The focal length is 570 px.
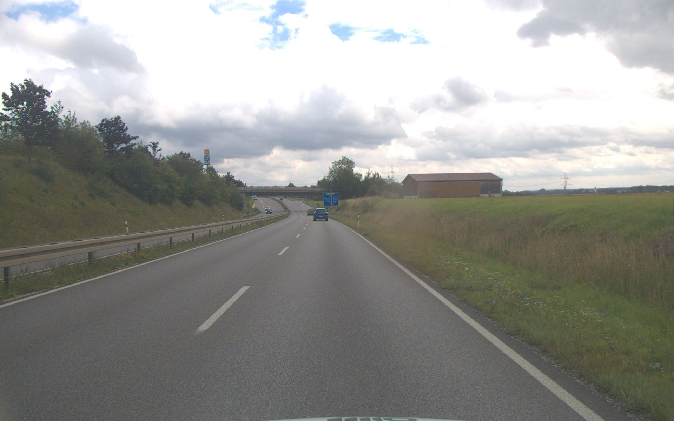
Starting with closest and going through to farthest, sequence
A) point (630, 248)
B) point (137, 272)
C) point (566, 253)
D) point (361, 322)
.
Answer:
1. point (361, 322)
2. point (630, 248)
3. point (137, 272)
4. point (566, 253)

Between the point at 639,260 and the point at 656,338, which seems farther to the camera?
the point at 639,260

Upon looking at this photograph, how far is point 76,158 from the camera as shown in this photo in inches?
2470

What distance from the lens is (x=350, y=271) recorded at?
14241 millimetres

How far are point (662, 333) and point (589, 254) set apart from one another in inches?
262

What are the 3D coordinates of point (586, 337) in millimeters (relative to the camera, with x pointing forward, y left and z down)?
(6874, -2961, 1504)

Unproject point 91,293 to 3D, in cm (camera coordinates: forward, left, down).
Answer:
(1055, 467, 153)

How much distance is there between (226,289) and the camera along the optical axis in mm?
10819

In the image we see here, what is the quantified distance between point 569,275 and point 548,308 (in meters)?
5.82

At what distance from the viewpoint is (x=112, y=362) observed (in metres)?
5.63

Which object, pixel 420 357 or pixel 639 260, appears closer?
pixel 420 357

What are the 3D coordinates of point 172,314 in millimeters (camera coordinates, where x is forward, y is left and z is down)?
(8320, 2489, 1502)

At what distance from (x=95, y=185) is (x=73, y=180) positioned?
2.77m

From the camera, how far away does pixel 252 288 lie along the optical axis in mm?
10912

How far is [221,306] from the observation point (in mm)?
8915

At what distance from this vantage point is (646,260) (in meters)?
11.7

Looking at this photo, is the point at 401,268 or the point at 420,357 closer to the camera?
the point at 420,357

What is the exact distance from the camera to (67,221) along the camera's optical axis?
1781 inches

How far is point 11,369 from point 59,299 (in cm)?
484

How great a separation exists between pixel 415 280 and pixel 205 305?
16.3 feet

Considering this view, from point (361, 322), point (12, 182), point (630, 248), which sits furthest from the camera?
point (12, 182)

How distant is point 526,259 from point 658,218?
3.77 meters

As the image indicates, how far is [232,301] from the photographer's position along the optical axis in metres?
9.47
